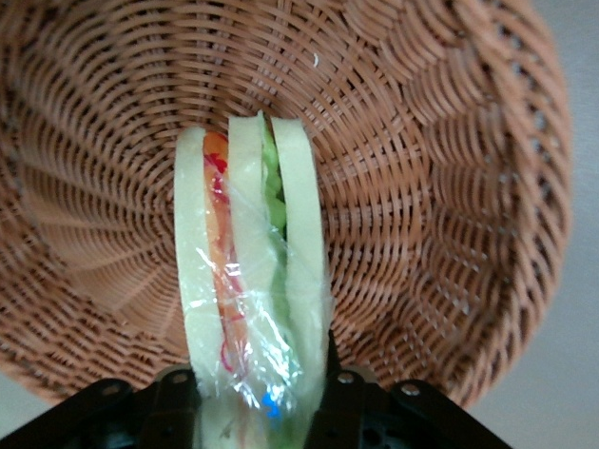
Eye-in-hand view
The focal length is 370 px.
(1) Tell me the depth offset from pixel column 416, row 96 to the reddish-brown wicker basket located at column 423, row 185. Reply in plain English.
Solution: Compared with pixel column 416, row 96, the reddish-brown wicker basket located at column 423, row 185 is farther from the lens by 0.8 in.
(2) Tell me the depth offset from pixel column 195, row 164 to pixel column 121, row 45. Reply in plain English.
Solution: Compared with pixel column 195, row 164, pixel column 121, row 45 is farther from the lens by 0.9 in.
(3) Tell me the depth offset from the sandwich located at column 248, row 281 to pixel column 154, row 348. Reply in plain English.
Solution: Compared with the sandwich located at column 248, row 281, pixel column 154, row 348 is farther from the lens by 4.4 in.
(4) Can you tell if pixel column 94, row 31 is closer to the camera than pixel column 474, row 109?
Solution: no
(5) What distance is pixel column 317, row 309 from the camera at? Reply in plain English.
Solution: The camera sees pixel column 317, row 309 at a depth of 5.0 in.
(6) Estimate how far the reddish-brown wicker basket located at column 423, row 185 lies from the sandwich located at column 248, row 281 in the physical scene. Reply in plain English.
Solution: The Euclidean distance from the sandwich located at column 248, row 281 to the reddish-brown wicker basket located at column 423, row 185 measures 3.5 in.
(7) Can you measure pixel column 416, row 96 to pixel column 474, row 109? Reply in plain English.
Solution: distance from pixel column 416, row 96 to pixel column 474, row 109 is roughly 1.0 in
